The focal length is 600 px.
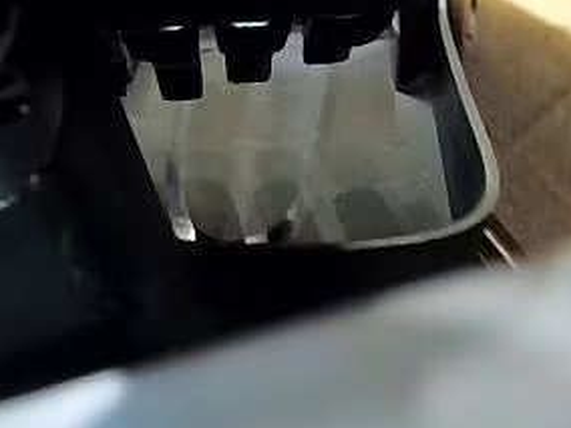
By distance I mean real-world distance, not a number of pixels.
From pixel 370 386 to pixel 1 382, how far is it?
0.04m

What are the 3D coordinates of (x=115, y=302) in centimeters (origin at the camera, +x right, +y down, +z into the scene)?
(-1.7, 0.9, 6.0)

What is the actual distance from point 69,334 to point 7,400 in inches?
0.45

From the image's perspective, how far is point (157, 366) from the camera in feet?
0.20

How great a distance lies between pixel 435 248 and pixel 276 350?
1.85 inches

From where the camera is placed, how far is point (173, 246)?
0.07 meters

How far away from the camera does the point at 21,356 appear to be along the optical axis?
2.33 inches

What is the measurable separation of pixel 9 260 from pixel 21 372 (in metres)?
0.01

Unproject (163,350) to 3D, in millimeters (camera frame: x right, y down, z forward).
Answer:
(-13, 15, 65)

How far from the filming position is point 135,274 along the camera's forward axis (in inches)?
2.40

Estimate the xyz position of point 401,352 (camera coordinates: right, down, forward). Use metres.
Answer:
(0.014, 0.017, 0.077)

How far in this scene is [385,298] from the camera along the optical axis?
0.312 feet

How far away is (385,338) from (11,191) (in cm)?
4.8

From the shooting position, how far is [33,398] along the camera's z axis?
0.06 metres

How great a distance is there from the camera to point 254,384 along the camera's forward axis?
6.6 centimetres

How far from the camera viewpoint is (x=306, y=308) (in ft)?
0.32

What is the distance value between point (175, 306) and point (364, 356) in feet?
0.08

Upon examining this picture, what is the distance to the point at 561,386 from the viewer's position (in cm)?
8.5
